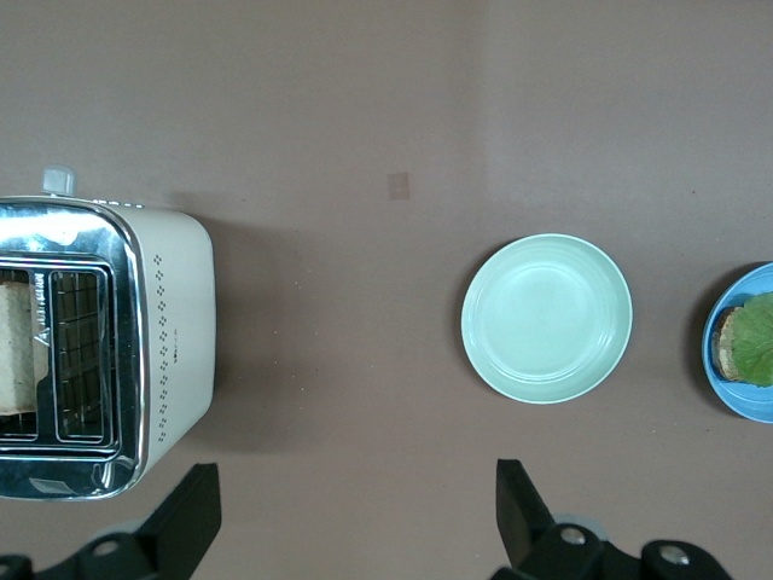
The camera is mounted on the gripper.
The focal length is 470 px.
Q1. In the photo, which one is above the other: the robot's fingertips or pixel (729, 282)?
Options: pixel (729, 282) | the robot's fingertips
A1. pixel (729, 282)

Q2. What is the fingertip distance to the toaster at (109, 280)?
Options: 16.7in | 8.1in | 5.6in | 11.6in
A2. 11.6in

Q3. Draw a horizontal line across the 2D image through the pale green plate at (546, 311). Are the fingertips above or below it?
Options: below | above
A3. below

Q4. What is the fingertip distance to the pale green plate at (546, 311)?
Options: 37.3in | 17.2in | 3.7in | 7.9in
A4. 17.2in

